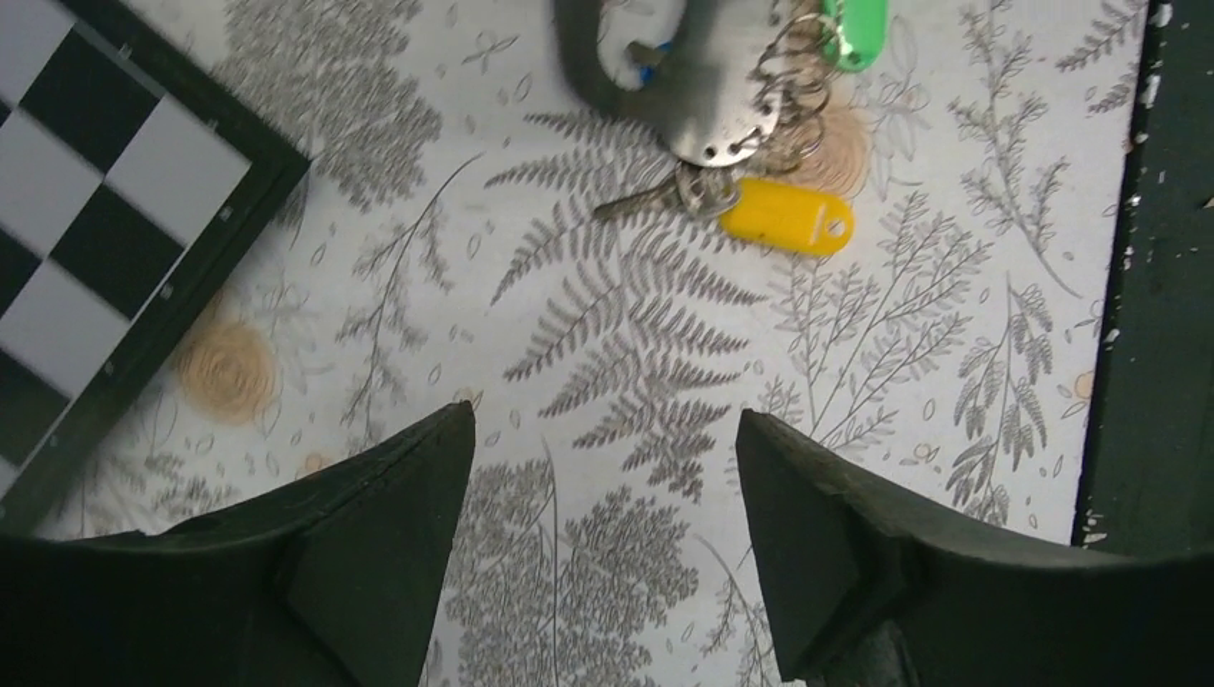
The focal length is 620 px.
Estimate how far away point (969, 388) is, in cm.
23.4
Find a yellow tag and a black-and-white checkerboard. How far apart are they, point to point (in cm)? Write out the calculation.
Yellow tag: at (790, 218), depth ≈ 21.8 cm
Black-and-white checkerboard: at (123, 163), depth ≈ 20.7 cm
Gap in the image plane ≈ 23.0 cm
Depth gap = 21.8 − 20.7 = 1.1 cm
Straight-line distance = √(gap in the image plane² + depth gap²) = √(23.0² + 1.1²) = 23.0 cm
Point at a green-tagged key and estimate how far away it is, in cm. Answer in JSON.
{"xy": [853, 50], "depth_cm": 21.4}
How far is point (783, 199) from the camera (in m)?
0.22
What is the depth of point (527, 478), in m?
0.24
